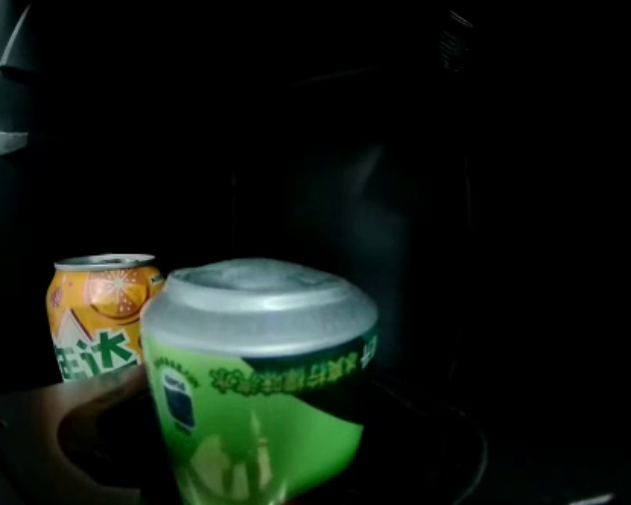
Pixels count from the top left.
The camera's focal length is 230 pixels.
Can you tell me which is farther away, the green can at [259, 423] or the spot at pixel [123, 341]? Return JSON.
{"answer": "spot at pixel [123, 341]"}
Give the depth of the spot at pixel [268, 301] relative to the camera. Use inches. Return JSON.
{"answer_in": 2.3}
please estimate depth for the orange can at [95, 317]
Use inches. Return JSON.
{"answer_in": 2.7}
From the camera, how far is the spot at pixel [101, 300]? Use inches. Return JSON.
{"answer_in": 2.8}
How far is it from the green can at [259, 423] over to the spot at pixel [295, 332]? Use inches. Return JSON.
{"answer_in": 1.0}
